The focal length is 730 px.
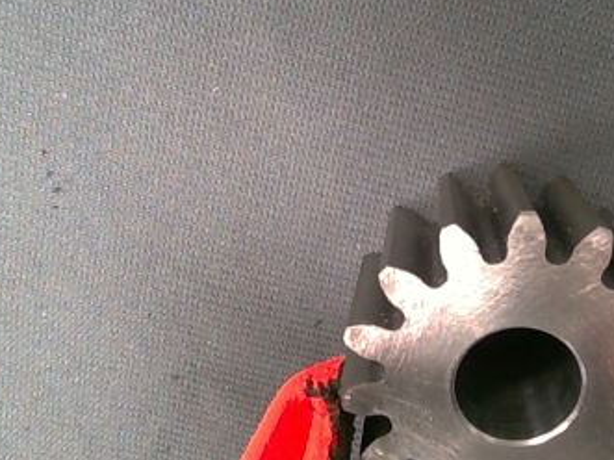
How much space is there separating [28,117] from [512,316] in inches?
2.93

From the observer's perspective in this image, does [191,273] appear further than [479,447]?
Yes

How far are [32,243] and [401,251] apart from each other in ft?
0.196

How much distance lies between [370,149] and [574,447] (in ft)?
0.160

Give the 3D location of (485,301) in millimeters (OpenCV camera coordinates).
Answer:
(19, 8, 76)

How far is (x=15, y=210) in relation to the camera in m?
0.115

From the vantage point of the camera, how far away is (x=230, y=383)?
0.118 meters

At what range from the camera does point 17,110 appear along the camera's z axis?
0.360ft

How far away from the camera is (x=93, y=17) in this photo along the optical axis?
104 millimetres

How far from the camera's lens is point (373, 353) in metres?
0.080

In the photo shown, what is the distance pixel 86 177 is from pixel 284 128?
0.030m

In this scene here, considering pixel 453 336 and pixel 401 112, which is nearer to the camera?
pixel 453 336

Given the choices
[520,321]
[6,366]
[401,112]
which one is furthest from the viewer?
[6,366]

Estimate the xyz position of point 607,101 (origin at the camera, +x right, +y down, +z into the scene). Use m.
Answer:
(0.042, -0.018, 0.097)

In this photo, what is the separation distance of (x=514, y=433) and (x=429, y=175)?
39 millimetres

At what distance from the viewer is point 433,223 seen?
0.104 metres

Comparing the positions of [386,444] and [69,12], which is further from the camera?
[69,12]

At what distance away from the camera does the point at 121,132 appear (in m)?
0.109

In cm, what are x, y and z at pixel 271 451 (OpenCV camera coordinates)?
(-0.3, 2.3, 7.8)

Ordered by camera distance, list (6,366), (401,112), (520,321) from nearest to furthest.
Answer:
1. (520,321)
2. (401,112)
3. (6,366)

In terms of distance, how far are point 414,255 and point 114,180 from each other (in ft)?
0.160

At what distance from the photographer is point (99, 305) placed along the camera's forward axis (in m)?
0.118

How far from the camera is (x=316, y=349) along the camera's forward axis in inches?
4.50
